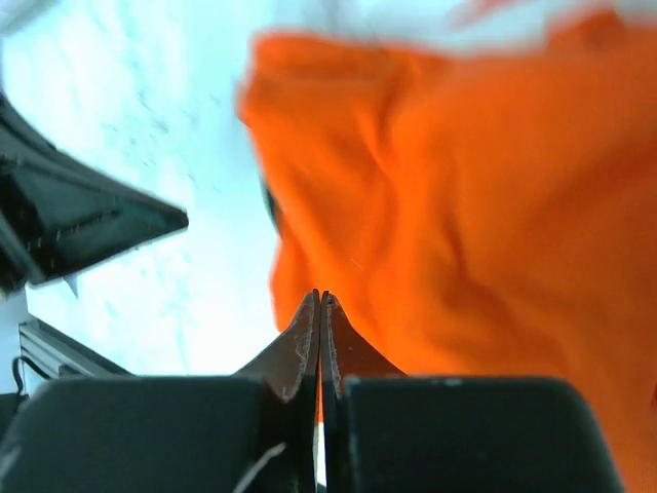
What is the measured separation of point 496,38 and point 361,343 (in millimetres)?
193

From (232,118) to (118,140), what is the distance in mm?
200

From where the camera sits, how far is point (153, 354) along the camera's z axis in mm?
473

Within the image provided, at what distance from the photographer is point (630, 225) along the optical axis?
12.2cm

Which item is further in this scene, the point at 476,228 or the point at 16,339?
the point at 16,339

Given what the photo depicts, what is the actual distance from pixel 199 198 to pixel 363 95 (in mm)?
247

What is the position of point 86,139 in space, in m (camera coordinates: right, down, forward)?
(-0.307, -0.139, 0.509)

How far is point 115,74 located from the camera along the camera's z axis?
44.7 centimetres

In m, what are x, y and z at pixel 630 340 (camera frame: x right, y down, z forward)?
(0.097, 0.030, 0.126)

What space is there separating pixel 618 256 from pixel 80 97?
1.927 feet

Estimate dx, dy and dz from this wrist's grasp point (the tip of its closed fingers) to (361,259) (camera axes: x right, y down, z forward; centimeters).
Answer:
(1.9, -1.5, 4.6)

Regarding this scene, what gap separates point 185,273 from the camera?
41.0 cm

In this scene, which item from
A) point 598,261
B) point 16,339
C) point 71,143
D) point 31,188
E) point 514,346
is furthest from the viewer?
point 16,339

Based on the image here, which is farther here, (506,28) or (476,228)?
(506,28)

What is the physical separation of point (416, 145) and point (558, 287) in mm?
74

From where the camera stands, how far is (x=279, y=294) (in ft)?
0.79

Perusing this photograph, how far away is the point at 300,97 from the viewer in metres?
0.18

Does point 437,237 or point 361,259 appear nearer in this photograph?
point 437,237

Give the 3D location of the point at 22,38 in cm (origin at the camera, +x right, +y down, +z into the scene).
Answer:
(-45.4, -31.1, 59.3)

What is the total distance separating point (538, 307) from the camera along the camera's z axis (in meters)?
0.14

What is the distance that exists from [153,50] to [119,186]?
24.2 cm

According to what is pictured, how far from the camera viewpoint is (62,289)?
62.3cm

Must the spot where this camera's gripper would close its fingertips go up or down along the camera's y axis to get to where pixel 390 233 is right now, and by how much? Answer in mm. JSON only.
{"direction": "up", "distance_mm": 27}

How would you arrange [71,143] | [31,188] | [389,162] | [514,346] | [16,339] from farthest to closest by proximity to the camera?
1. [16,339]
2. [71,143]
3. [31,188]
4. [389,162]
5. [514,346]

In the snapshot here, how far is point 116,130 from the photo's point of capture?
0.46 m

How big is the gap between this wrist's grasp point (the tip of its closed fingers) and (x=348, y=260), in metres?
0.05

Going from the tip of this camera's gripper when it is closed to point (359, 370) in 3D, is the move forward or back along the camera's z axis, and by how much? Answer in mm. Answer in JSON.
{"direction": "back", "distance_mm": 69}
